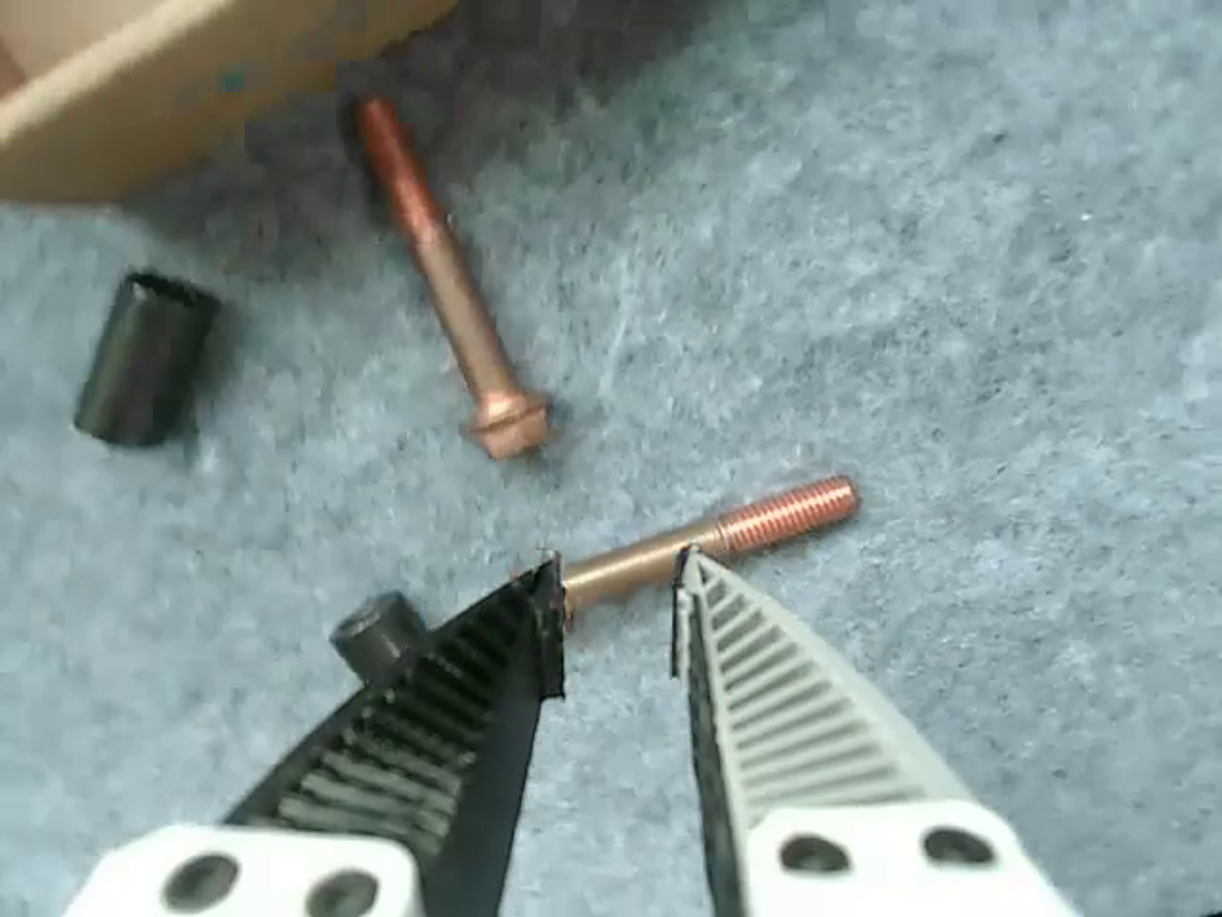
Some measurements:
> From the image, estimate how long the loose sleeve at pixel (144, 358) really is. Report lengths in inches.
1.4 in
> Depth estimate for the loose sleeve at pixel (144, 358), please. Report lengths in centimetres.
16.9 cm
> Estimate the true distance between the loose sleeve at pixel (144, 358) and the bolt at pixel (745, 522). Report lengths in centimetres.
12.4 cm
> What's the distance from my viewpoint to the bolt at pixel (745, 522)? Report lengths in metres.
0.181 m
